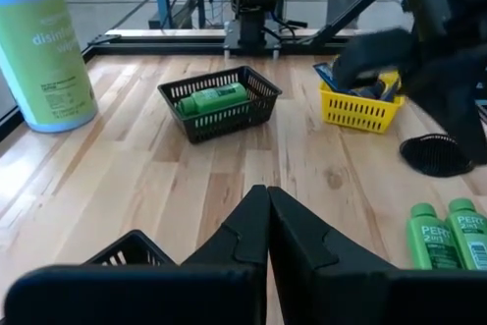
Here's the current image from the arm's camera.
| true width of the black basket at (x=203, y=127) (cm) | 15.8 |
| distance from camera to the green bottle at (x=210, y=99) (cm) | 45.9 |
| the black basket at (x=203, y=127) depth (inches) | 17.0 |
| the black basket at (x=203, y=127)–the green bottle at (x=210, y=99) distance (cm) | 5.0 |
